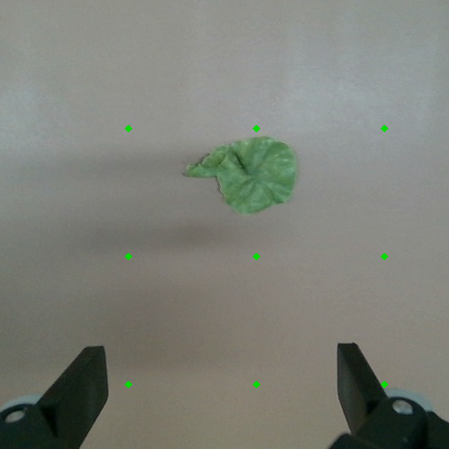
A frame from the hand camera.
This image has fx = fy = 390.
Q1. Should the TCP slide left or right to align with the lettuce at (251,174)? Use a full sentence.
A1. Relative to my fingers, the lettuce at (251,174) is on my right.

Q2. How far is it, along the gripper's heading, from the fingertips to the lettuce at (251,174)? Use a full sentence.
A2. Moving straight along its axis, the tool tip reaches the level of the lettuce at (251,174) after 15.5 inches.

